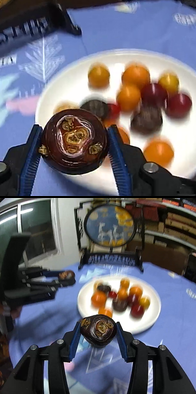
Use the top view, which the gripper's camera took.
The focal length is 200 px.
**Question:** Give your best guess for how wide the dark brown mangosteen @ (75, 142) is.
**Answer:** Somewhere near 1.5 in.

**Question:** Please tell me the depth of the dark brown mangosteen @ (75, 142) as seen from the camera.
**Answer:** Depth: 4.1 in.

